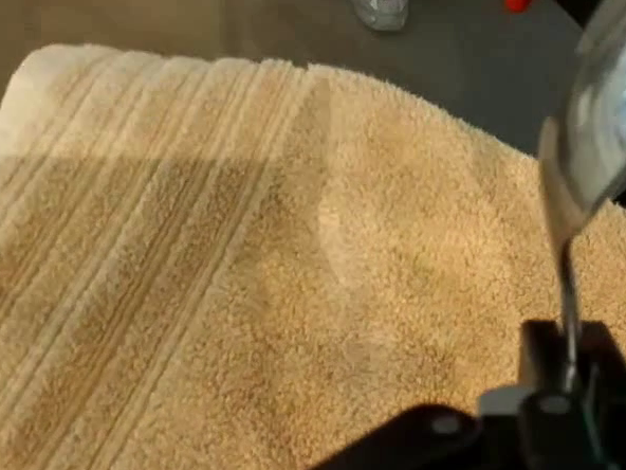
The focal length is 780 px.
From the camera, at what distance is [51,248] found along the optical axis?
0.312m

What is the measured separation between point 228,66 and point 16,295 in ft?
0.445

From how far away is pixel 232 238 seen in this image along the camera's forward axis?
12.88 inches

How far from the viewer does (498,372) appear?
0.321 meters

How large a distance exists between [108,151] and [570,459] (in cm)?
26.9

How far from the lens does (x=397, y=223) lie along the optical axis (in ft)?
1.111

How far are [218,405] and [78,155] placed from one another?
11.7 cm

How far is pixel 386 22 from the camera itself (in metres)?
1.356

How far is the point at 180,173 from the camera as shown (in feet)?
1.095

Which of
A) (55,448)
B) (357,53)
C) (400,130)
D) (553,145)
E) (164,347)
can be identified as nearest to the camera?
(553,145)

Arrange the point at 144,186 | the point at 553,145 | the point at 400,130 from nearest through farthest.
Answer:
the point at 553,145 < the point at 144,186 < the point at 400,130

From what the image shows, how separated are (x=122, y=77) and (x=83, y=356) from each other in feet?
0.406

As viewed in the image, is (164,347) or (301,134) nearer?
(164,347)

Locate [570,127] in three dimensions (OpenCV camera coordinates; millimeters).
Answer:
(46, -19, 134)

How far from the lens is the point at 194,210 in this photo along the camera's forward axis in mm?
328

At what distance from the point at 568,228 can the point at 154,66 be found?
260mm

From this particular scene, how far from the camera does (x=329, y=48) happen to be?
1349 millimetres

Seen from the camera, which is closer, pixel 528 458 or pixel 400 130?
pixel 528 458

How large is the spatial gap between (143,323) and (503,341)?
14.8 centimetres

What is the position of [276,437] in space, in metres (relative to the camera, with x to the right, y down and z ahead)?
(-0.013, 0.076, 0.291)

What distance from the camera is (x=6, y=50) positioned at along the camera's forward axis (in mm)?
1238

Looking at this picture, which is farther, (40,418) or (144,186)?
(144,186)

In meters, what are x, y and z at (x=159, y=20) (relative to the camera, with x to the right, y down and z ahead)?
(-0.239, -0.339, 1.309)
